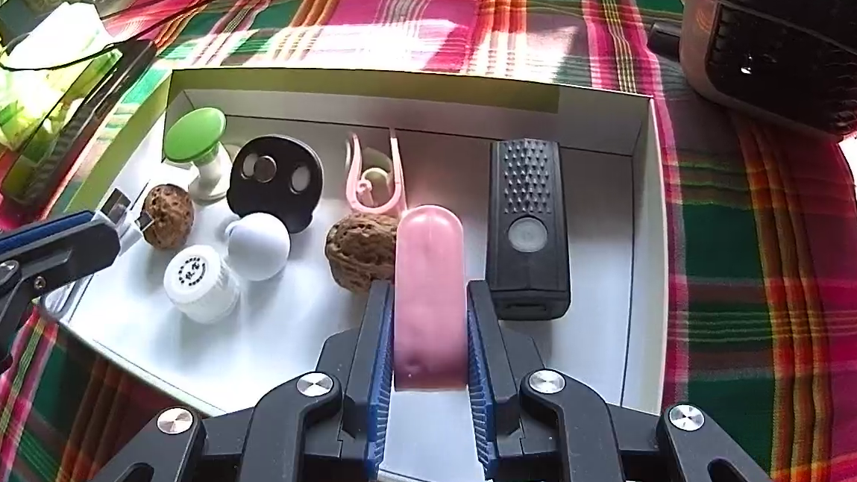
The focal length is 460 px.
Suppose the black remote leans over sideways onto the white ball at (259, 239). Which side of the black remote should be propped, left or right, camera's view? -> Left.
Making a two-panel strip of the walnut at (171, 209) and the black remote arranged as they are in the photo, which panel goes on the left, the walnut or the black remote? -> The walnut.
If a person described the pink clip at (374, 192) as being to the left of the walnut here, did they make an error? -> Yes.
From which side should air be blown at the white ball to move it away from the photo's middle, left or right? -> Right.
